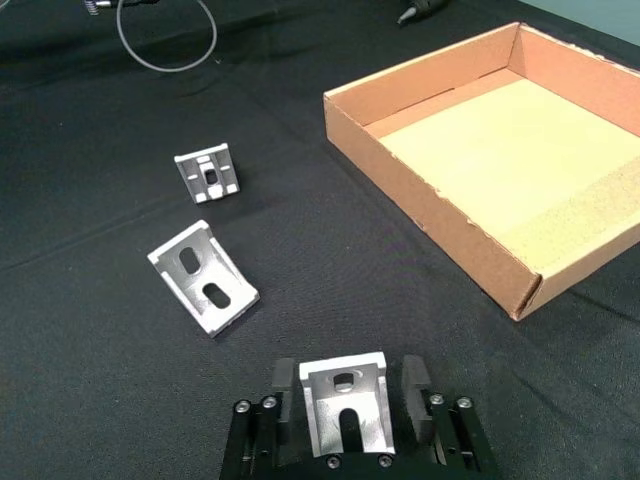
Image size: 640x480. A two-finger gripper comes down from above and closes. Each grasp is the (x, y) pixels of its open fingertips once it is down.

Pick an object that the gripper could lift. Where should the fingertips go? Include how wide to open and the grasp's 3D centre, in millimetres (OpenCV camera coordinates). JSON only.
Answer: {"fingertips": [[154, 319], [250, 246]], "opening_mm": 67, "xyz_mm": [-65, 23, 226]}

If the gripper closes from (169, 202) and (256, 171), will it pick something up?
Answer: Yes

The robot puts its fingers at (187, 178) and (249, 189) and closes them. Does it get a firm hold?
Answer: Yes

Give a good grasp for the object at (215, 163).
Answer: [[179, 197], [247, 175]]

